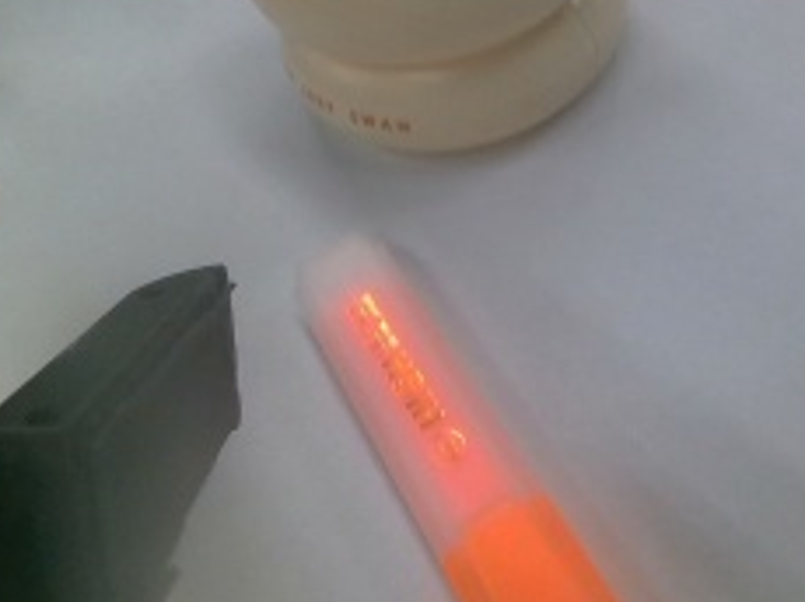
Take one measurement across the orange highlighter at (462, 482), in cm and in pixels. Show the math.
Physical size ≈ 2.3 cm
Edges: (413, 515), (509, 451)
Size in pixels = √((509 − 413)² + (515 − 451)²) = 115 px
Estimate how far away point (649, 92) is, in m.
0.215
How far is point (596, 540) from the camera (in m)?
0.150
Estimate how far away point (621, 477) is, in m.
0.156
